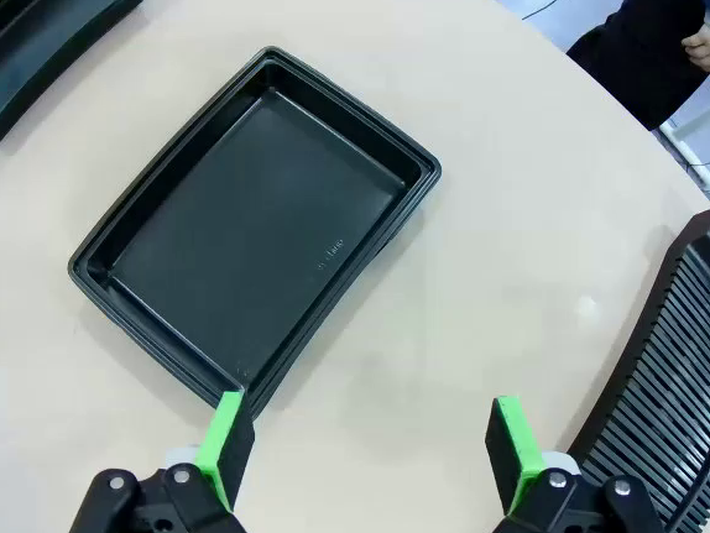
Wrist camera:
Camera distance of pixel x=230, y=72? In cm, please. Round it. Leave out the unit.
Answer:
28
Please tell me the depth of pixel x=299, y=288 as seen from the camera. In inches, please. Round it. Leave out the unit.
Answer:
10
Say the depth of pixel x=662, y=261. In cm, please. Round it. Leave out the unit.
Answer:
31
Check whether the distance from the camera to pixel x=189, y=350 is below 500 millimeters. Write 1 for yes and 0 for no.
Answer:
1
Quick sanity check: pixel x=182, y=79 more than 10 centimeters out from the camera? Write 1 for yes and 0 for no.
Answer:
1
